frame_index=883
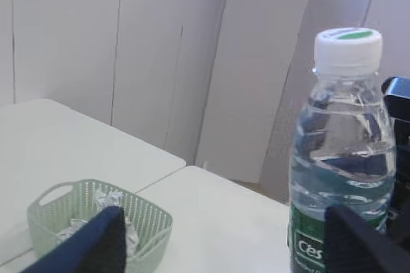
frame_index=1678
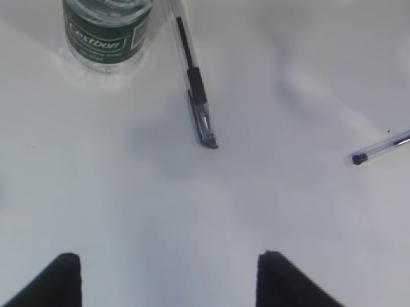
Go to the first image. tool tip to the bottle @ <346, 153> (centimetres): 10.1
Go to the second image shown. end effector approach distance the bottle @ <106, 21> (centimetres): 17.1
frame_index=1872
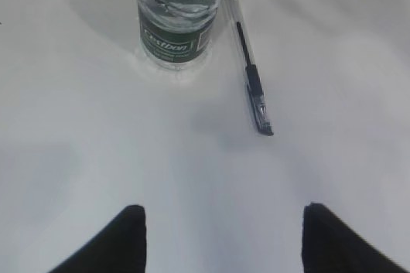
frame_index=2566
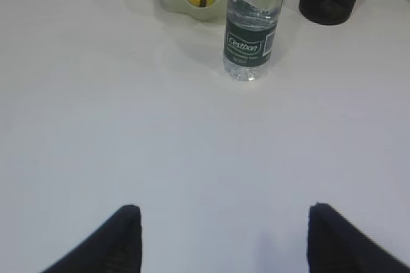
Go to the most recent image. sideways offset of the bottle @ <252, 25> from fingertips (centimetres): right: 3.3
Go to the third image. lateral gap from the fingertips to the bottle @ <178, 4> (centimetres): left: 2.9
